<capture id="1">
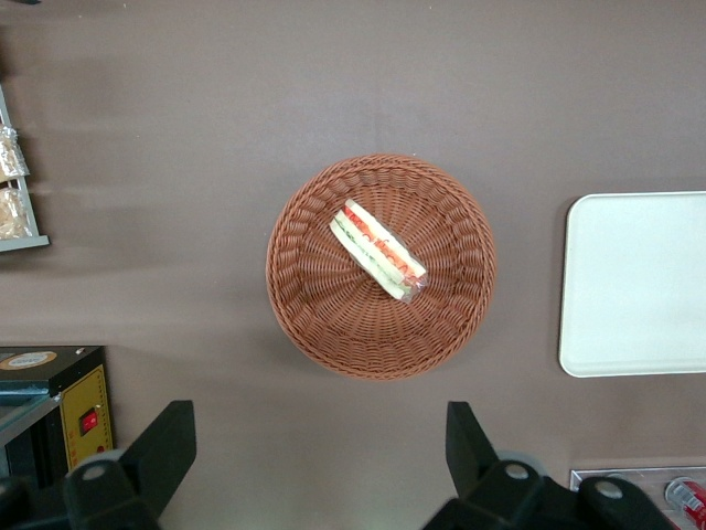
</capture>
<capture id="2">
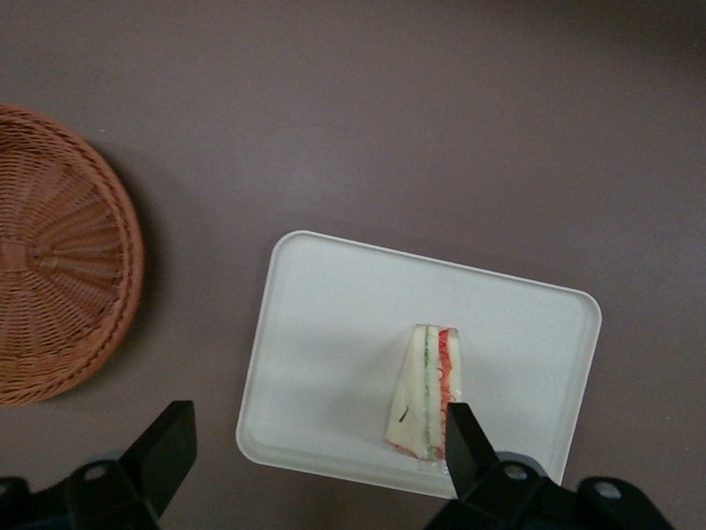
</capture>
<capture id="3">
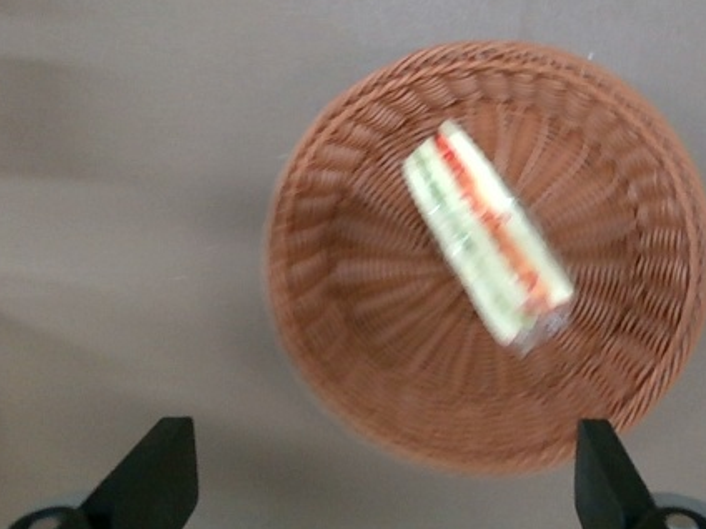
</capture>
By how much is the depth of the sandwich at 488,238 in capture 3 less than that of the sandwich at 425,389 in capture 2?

8.2 cm

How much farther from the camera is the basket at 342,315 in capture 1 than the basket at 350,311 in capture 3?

12.2 cm

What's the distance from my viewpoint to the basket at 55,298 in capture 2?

45.2 cm

